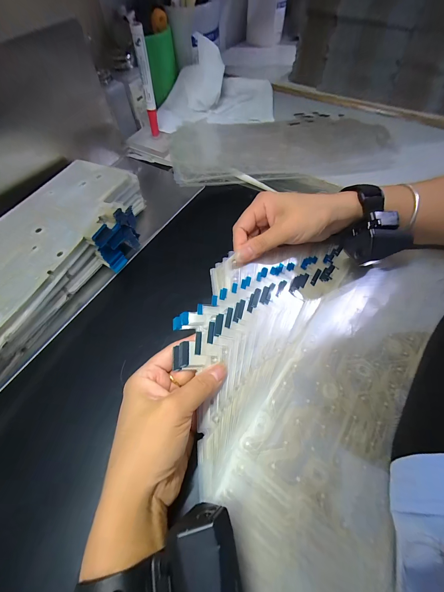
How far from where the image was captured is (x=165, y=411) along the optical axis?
0.171 m

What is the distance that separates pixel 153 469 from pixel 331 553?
13.2 cm

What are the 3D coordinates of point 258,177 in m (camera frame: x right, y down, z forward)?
(0.058, -0.189, 0.400)

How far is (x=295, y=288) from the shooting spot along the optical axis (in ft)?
0.876

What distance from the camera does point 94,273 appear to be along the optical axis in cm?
30.2

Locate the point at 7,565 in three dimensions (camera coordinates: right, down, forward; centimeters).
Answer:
(-16.1, 20.2, 18.8)

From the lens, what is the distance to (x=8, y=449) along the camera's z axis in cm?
24.1

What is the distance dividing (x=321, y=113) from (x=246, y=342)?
514mm

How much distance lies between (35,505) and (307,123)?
2.175 feet

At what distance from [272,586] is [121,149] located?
1.875 feet

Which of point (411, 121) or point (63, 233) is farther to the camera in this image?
point (411, 121)

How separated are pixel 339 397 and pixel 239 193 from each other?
318mm

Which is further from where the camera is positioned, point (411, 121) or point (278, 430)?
point (411, 121)

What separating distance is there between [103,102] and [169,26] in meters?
0.200

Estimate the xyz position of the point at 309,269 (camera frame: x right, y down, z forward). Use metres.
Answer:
(0.099, -0.030, 0.282)

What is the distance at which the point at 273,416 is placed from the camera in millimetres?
204

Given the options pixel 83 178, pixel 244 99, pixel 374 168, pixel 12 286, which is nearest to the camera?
pixel 12 286

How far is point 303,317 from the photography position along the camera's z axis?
26.1 centimetres

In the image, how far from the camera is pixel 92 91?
36.4 cm

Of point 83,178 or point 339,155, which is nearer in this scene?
point 83,178

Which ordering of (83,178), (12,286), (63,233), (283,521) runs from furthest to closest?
1. (83,178)
2. (63,233)
3. (12,286)
4. (283,521)

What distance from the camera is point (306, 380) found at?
8.72 inches

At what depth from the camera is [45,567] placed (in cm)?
19.4
